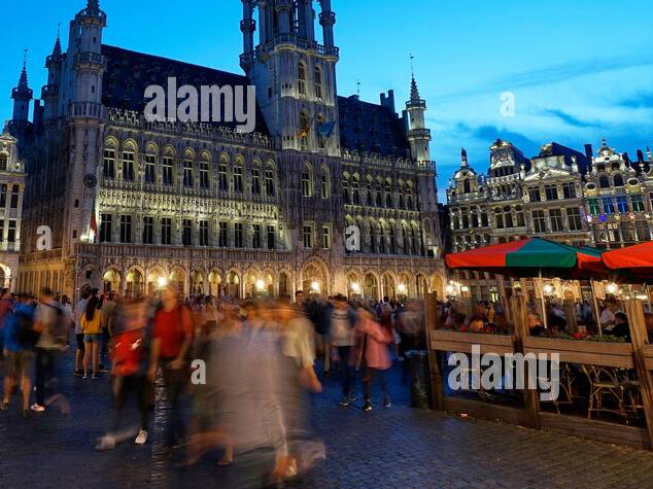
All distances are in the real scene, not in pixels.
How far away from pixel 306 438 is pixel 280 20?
5794 cm

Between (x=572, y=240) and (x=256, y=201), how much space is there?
109 ft

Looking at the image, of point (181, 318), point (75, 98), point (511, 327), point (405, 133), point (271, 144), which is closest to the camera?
point (181, 318)

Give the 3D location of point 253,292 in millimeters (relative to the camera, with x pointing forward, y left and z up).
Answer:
(49329, 6096, -3764)

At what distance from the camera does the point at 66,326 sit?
406 inches

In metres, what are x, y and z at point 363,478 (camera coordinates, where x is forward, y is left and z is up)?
(7.94, -0.34, -2.74)

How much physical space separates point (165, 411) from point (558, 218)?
2475 inches

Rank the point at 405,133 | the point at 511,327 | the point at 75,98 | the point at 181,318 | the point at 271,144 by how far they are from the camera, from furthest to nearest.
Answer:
1. the point at 405,133
2. the point at 271,144
3. the point at 75,98
4. the point at 511,327
5. the point at 181,318

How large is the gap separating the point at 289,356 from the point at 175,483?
142 cm

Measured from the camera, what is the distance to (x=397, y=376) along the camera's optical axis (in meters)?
18.3

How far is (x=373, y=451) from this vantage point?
930cm

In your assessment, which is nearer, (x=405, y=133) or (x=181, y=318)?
(x=181, y=318)

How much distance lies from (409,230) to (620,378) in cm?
5449

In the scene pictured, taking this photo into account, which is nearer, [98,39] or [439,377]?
[439,377]

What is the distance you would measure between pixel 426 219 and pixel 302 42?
23.2 meters

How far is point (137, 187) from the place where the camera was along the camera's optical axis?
148ft

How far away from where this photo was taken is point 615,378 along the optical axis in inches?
448

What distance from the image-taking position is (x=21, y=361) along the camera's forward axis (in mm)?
10224

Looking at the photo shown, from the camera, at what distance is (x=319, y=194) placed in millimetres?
56459

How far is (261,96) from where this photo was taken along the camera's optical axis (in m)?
58.5

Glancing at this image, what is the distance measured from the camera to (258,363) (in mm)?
5188

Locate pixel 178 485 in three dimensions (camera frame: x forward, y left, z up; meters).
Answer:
(5.13, 1.25, -1.96)

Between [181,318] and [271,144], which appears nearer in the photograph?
[181,318]
